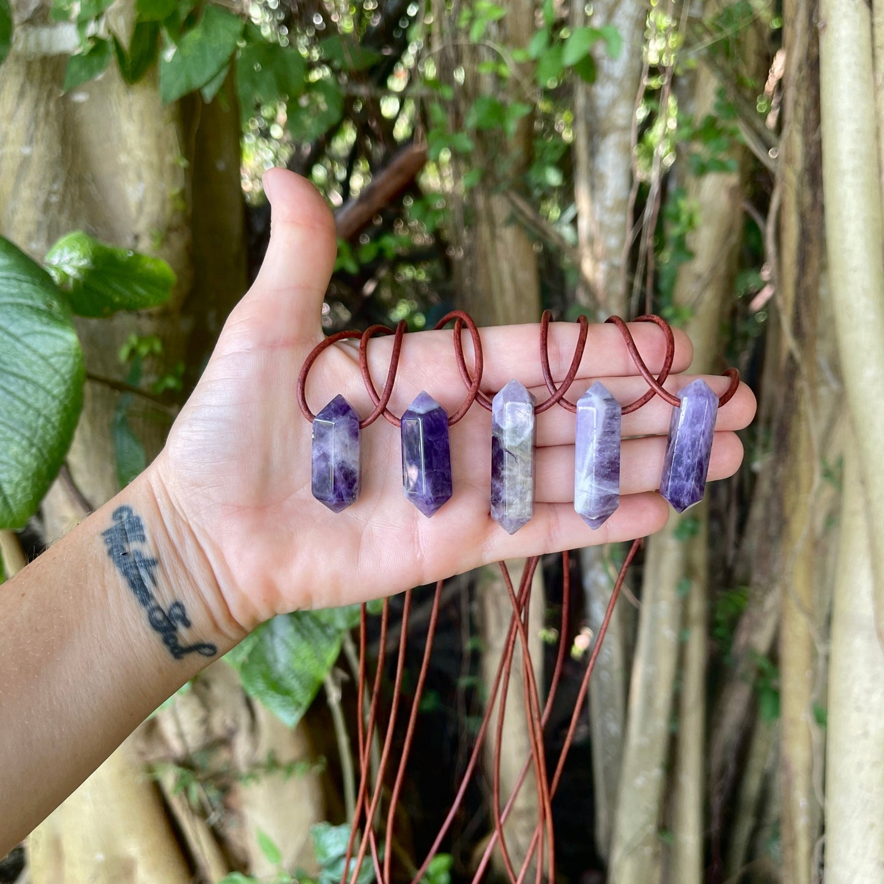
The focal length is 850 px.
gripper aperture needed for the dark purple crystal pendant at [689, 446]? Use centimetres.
I'd estimate 1.4 cm.
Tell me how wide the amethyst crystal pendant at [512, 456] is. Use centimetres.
Something like 1.2 cm.
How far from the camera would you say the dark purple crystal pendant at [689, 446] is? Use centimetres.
About 25.7 cm.
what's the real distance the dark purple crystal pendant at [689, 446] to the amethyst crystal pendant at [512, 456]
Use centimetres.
The distance is about 5.3 cm.
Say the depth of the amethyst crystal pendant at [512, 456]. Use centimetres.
About 26.0 cm.
